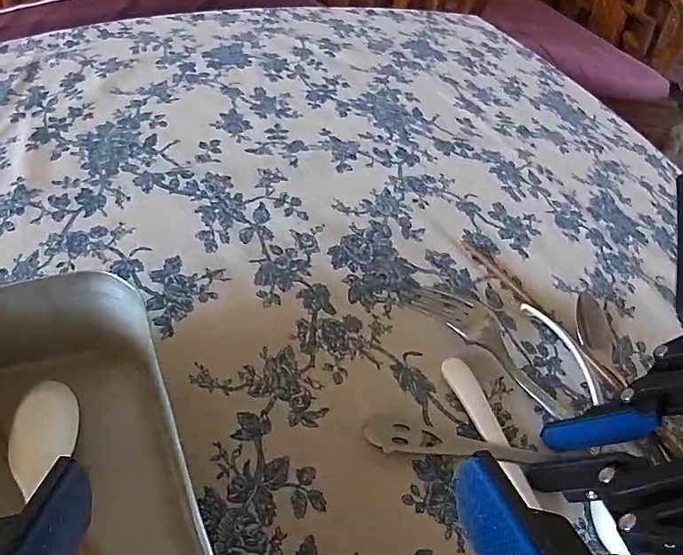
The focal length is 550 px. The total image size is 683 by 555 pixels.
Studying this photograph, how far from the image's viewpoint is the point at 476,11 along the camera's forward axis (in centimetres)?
85.3

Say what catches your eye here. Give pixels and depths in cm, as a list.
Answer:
- metal tray [136, 483]: 20.5 cm
- floral tablecloth [188, 175]: 35.1 cm
- white spoon [41, 433]: 19.5 cm

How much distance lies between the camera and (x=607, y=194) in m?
0.44

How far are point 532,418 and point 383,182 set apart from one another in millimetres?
197

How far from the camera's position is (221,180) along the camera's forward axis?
354 millimetres

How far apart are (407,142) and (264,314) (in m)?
0.21

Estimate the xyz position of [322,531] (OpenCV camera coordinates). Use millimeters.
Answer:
(-6, 103, 206)

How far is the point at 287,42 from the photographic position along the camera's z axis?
0.56 m

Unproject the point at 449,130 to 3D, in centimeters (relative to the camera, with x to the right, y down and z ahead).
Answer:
(9.6, -12.9, 46.3)

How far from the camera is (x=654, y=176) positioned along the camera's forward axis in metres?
0.49

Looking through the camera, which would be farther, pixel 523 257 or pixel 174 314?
pixel 523 257

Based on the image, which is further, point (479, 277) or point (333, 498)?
point (479, 277)

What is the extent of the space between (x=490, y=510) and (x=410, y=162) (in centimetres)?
33.8

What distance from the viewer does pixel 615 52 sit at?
1.16 meters

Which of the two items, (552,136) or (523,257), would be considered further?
(552,136)

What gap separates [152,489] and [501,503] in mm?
158

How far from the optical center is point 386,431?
0.24 metres

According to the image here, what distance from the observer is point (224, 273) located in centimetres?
29.9
